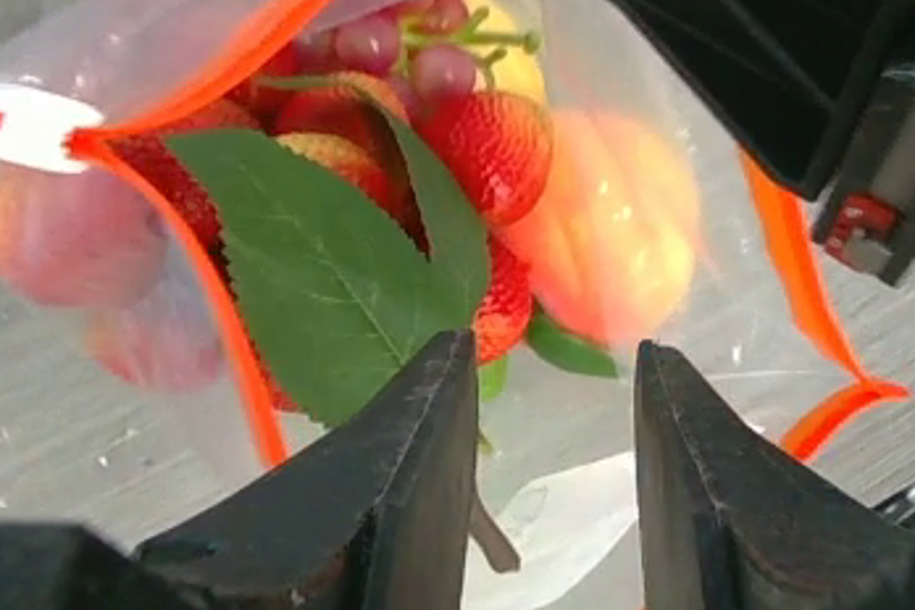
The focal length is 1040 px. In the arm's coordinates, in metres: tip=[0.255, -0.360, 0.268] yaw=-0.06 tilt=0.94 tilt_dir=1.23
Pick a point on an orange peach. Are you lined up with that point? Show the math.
Orange peach: at (608, 245)
Spot straight below the gripper: (437, 320)
Offset right in the picture ~ 0.064 m
Offset up in the picture ~ 0.016 m
Picture right, in the arm's axes = (cos(yaw), sin(yaw)) = (cos(-0.06), sin(-0.06)) = (0.998, -0.060)
Picture up, in the arm's axes = (-sin(yaw), cos(yaw)) = (0.060, 0.998)
Move = offset right * picture right + offset up * picture up = 0.064 * (0.998, -0.060) + 0.016 * (0.060, 0.998) = (0.065, 0.012) m
Target = tip + move = (0.255, -0.360) + (0.065, 0.012) = (0.320, -0.348) m
Distance to move = sqrt(0.065**2 + 0.012**2) = 0.066 m
Lined up (within 0.02 m)? 0.066 >= 0.02, so no
